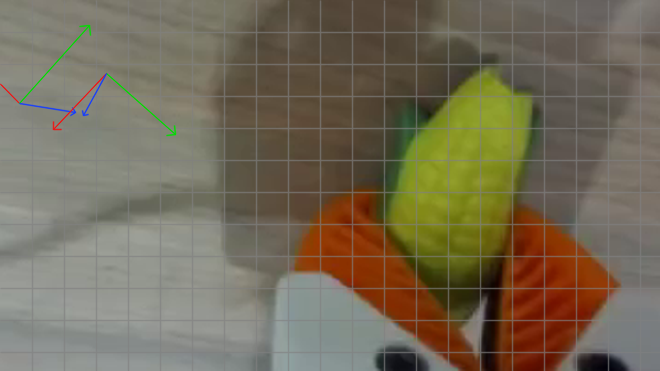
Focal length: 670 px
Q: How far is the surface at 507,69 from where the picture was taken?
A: 180 millimeters.
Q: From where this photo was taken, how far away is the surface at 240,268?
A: 204 millimeters.
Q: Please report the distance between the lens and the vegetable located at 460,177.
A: 168 millimeters.
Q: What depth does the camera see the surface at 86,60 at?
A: 162 millimeters.
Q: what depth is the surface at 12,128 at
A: 169 millimeters.
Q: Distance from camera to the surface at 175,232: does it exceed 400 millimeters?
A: No.
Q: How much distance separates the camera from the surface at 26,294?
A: 199 millimeters.
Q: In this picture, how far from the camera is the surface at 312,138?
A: 182 millimeters.
